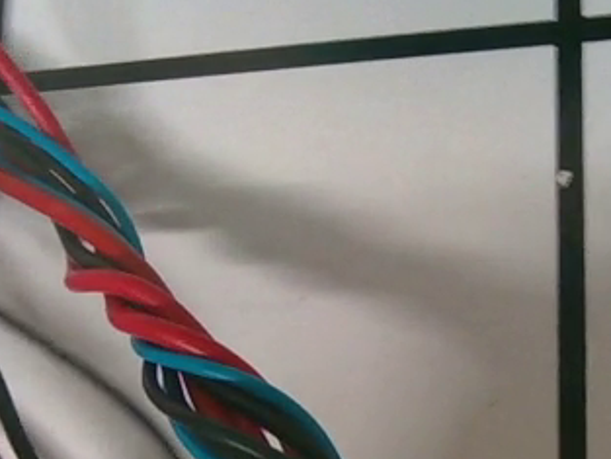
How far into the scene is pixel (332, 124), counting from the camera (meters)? Somewhere near 0.122 m.
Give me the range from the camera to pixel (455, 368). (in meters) 0.108 m from the camera.
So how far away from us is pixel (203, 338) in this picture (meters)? 0.090 m, roughly.
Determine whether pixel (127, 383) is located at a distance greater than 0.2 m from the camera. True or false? false
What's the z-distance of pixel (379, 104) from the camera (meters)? Around 0.121 m.
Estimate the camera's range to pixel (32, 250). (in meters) Roughly 0.135 m.
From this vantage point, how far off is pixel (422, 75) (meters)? Close to 0.119 m.
